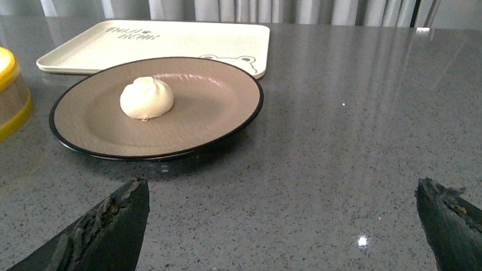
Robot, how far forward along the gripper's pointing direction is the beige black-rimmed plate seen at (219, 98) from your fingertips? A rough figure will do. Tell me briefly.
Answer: 28 cm forward.
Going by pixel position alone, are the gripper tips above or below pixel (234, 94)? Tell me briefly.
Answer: The gripper tips appear below pixel (234, 94) in the photo.
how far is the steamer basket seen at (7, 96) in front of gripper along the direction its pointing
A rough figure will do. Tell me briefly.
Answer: 26 cm in the pointing direction.
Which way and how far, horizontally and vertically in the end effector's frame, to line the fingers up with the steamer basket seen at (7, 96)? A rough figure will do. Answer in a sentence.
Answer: To center the steamer basket seen at (7, 96) on the tool axis, the gripper moves 29 cm left and 10 cm down.
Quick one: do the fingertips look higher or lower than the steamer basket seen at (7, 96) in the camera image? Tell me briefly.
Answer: In the camera image, the fingertips appear lower than the steamer basket seen at (7, 96).
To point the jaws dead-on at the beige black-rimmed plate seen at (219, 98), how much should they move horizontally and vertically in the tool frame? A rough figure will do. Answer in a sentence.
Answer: The gripper should go 5 cm left and 12 cm down.
